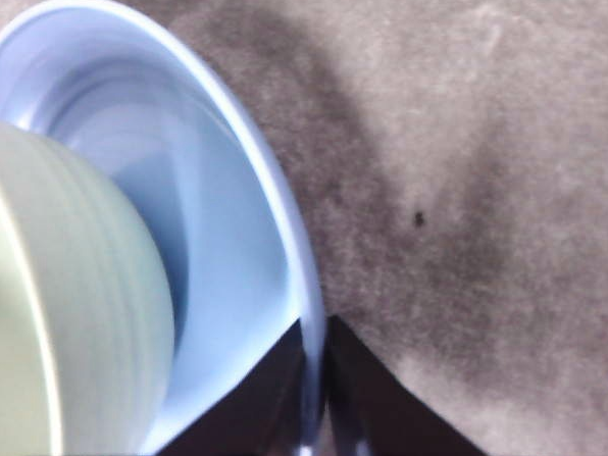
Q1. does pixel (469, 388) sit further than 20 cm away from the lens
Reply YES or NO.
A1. NO

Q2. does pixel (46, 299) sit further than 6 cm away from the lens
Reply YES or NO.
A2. YES

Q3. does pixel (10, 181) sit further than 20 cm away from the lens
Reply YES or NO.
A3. NO

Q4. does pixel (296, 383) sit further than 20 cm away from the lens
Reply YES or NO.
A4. NO

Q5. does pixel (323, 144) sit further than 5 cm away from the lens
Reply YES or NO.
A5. YES

